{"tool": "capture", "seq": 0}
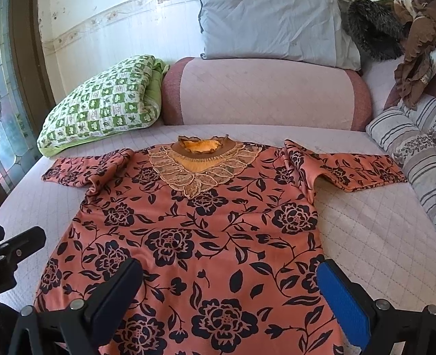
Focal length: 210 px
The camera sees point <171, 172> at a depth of 479 millimetres.
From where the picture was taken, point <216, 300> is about 236 millimetres away.
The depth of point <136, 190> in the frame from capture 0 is 440 millimetres.
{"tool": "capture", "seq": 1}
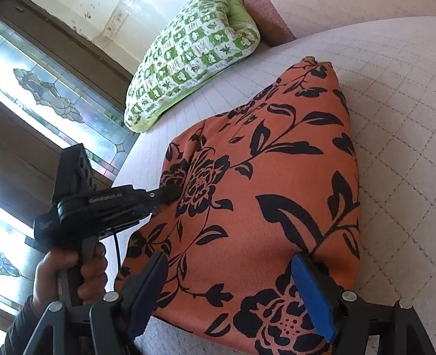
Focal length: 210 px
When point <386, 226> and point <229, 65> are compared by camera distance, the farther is point <229, 65>.
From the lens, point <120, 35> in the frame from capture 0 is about 873 millimetres away.
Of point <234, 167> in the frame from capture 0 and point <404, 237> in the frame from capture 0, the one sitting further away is point <234, 167> in the frame from capture 0.
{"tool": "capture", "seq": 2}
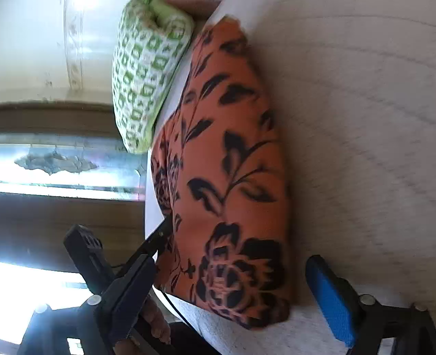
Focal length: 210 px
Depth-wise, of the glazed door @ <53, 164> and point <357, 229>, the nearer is point <357, 229>.
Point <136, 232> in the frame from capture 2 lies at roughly 1085 millimetres from the camera.
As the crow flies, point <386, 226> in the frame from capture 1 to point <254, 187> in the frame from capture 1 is 108 millimetres.
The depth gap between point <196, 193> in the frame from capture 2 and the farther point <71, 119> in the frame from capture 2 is 868 millimetres.
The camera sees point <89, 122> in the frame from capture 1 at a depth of 938 millimetres.
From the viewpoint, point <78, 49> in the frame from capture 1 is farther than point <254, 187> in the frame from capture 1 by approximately 706 millimetres.
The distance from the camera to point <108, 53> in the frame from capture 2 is 921 millimetres.
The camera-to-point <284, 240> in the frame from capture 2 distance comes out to 112 millimetres.
